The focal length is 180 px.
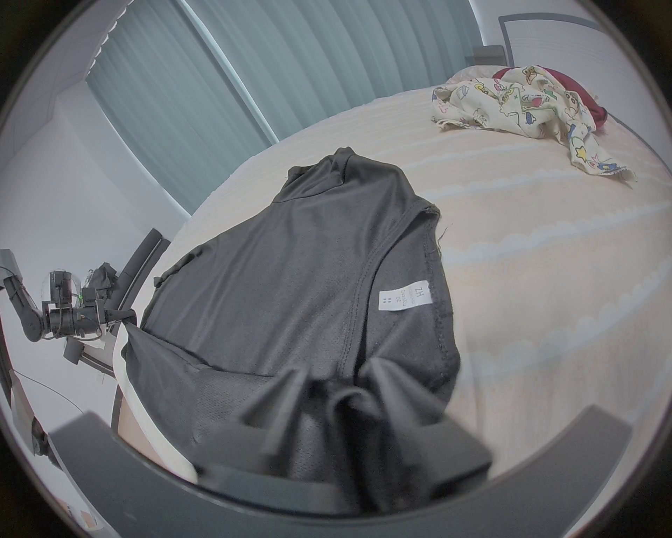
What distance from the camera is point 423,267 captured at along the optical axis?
119mm

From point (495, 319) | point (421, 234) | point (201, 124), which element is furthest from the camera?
point (201, 124)

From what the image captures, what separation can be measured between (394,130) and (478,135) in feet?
0.58

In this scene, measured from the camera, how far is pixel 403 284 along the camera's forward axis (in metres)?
0.12

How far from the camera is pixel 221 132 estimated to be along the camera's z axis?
118.1 cm

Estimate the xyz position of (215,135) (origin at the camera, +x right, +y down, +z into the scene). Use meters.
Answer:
(-1.062, -1.189, 1.190)

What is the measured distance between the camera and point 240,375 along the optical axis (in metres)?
0.11

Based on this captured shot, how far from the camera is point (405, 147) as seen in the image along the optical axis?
247 millimetres

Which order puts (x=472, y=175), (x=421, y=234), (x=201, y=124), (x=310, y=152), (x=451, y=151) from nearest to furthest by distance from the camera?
(x=421, y=234), (x=472, y=175), (x=451, y=151), (x=310, y=152), (x=201, y=124)

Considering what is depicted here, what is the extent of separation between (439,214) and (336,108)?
4.835 feet

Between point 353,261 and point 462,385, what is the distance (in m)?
0.11

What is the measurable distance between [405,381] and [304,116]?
1631 millimetres

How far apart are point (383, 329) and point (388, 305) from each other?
15 mm

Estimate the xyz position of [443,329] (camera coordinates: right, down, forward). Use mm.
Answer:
(59, 33, 88)

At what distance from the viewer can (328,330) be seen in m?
0.12

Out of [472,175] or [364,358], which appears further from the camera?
[472,175]

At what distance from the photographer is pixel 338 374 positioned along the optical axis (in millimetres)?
91

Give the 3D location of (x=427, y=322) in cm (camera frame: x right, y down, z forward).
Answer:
(5.1, 2.9, 9.1)

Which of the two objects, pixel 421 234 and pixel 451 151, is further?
pixel 451 151

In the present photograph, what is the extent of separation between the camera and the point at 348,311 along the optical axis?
0.406 ft

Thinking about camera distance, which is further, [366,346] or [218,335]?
[218,335]

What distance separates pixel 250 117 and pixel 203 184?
3.115 feet

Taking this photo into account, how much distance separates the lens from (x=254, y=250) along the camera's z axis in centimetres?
22.9
